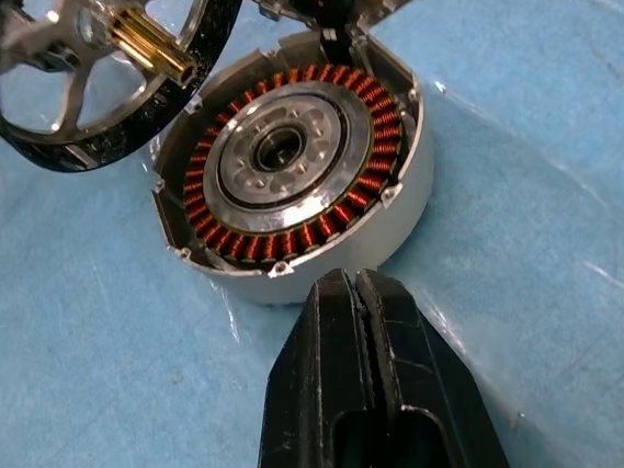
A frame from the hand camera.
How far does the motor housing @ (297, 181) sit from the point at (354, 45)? Approx. 5.1 centimetres.
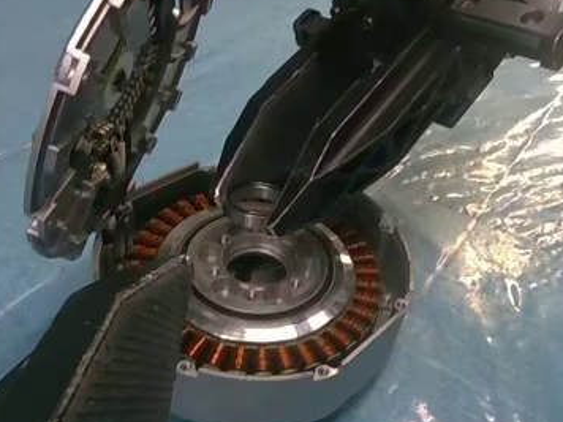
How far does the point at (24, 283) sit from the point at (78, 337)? Approx. 15.1 centimetres.
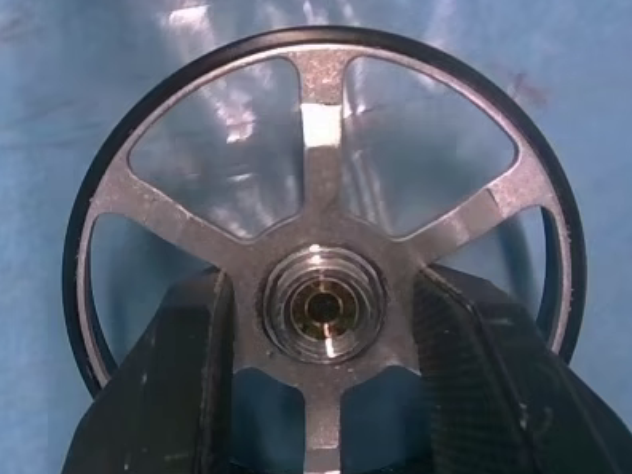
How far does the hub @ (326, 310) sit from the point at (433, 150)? Approx. 4.3 centimetres.
